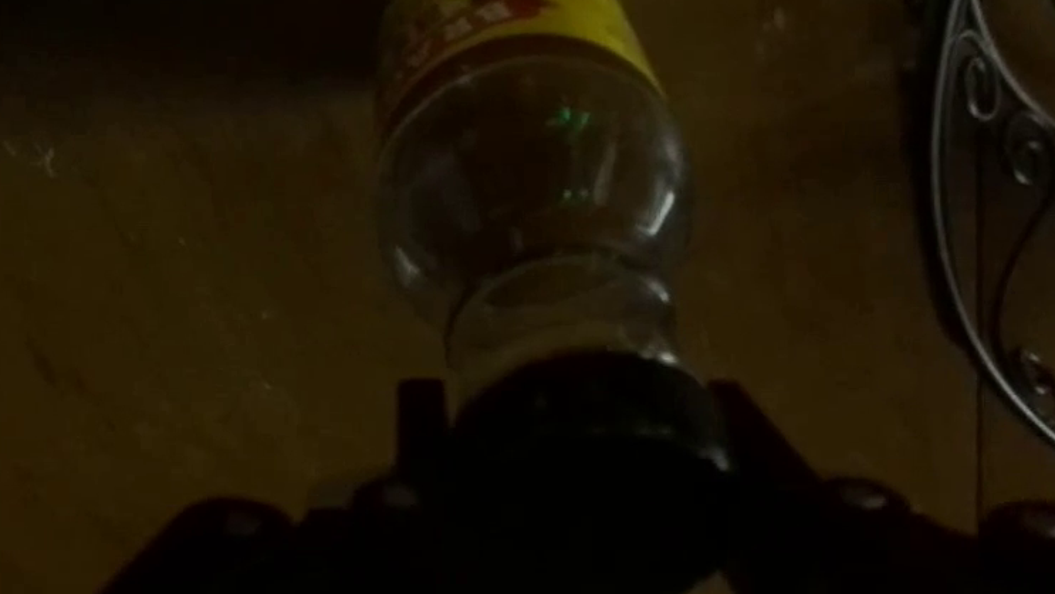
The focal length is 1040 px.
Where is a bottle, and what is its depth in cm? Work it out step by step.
Pixel: (534, 165)
Endpoints: (377, 161), (668, 107)
Size in pixels = √((668 - 377)² + (161 - 107)²) = 296 px
True size ≈ 5.4 cm
Distance = focal length · true size / size in pixels = 1040 · 5.4 / 296 = 19.0 cm
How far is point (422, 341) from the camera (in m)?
0.371
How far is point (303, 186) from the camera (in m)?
0.333
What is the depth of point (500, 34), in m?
0.195
